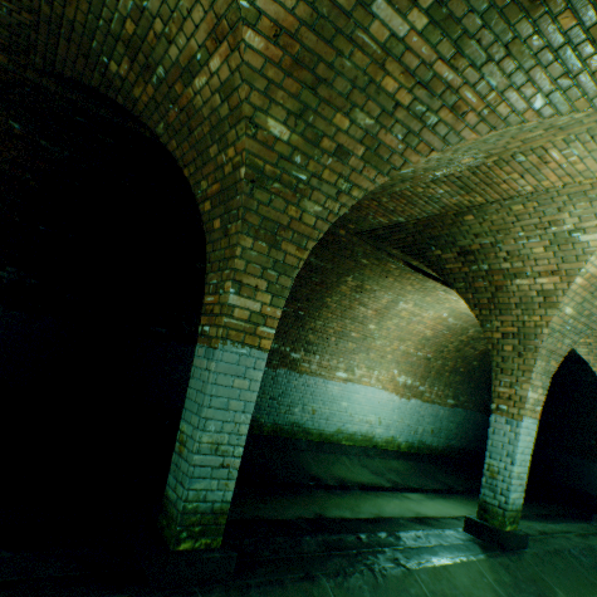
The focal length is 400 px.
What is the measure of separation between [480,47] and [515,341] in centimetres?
448

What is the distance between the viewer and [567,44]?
3.02 metres

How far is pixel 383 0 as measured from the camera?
268 cm

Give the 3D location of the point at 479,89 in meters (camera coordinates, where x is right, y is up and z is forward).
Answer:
(1.34, 1.54, 3.26)

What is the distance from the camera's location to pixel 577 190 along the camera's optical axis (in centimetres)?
469

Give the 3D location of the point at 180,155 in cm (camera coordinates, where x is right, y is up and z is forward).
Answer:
(-112, 132, 381)

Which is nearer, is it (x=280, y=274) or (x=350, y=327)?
(x=280, y=274)

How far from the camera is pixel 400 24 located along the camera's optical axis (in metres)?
2.81

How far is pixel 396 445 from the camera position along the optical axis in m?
11.9

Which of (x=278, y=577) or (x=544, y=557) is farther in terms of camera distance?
(x=544, y=557)

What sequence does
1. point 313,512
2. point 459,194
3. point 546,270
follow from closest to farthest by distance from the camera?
1. point 459,194
2. point 546,270
3. point 313,512

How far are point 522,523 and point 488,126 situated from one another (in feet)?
28.7

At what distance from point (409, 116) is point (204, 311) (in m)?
2.27

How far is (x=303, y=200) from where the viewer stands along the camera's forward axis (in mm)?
3365

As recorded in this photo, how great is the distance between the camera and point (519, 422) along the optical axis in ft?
19.6

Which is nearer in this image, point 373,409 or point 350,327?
point 350,327

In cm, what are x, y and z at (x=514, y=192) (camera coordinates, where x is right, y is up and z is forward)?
(251, 120, 503)

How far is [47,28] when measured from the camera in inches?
149

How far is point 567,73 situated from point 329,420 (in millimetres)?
8702

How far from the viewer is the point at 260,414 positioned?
911cm

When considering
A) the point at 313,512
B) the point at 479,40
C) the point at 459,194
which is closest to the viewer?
the point at 479,40

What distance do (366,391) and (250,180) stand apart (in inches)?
356

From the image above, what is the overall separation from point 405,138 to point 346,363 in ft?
25.8
